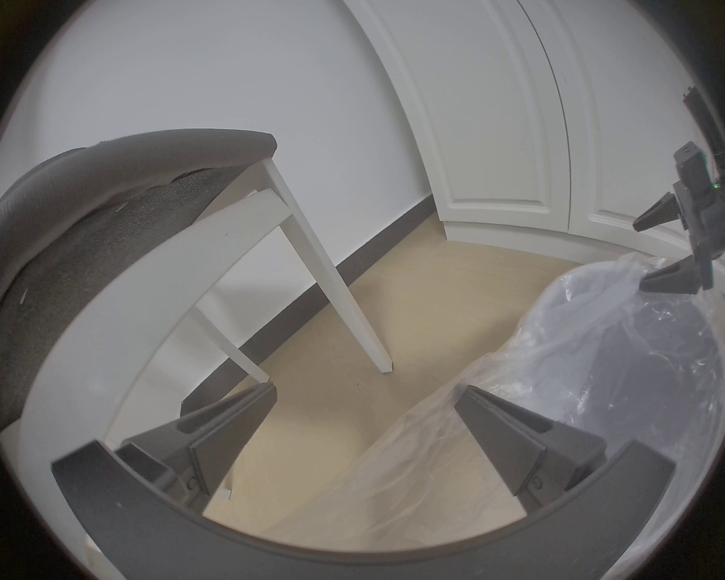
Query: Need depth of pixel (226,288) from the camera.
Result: 48.4 cm.
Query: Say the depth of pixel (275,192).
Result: 18.9 cm.
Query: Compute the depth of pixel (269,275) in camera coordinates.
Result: 55.0 cm.
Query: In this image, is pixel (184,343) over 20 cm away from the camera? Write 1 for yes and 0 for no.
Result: 1
